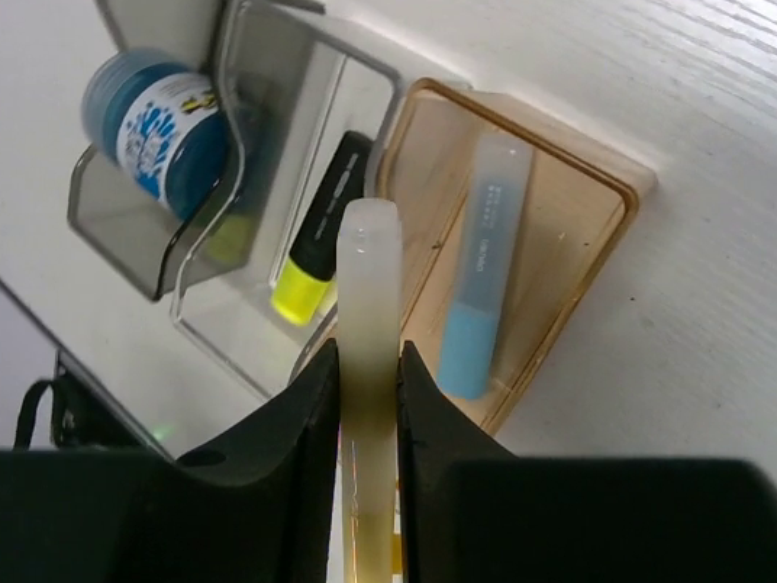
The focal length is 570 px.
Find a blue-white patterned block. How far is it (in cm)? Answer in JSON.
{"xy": [164, 137], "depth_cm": 25.1}
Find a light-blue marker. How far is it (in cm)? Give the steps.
Pixel: (480, 283)
Endpoints: (460, 262), (507, 270)
Span in pixels = √((507 − 460)² + (270 − 262)²) = 48 px
Real span ≈ 2.0 cm
Depth = focal length × real span / span in pixels = 570 × 2.0 / 48 = 23.8 cm
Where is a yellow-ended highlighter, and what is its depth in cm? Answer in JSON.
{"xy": [313, 258], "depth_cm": 28.6}
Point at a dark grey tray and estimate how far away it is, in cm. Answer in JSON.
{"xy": [121, 247], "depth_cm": 30.9}
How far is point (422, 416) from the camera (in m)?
0.095
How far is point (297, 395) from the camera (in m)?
0.106
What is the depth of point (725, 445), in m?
0.222
